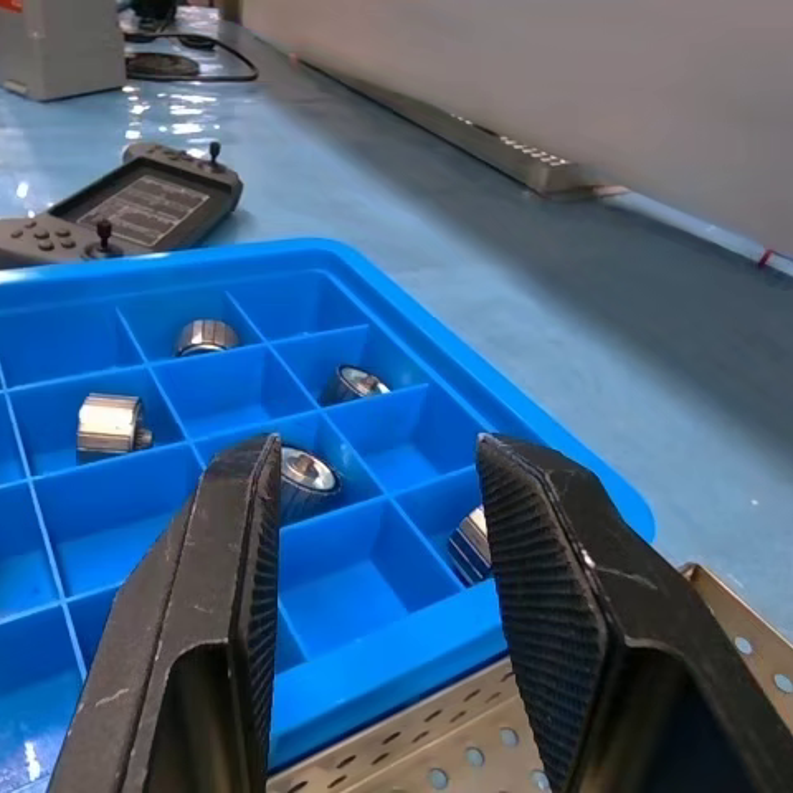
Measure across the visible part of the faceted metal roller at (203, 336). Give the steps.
Physical size: about 2.7 cm
Endpoints: (177, 340), (234, 332)
Apparent size = sqrt((234 - 177)^2 + (340 - 332)^2) = 58 px
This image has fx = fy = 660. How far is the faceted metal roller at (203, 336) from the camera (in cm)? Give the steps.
Distance = focal length * physical size / apparent size = 660 * 2.7 / 58 = 30.7 cm
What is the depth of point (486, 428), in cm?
25.6
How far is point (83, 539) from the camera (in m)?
0.230
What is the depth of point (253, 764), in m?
0.065
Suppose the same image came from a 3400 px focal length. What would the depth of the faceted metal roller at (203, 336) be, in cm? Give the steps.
Distance = focal length * physical size / apparent size = 3400 * 2.7 / 58 = 158.3 cm
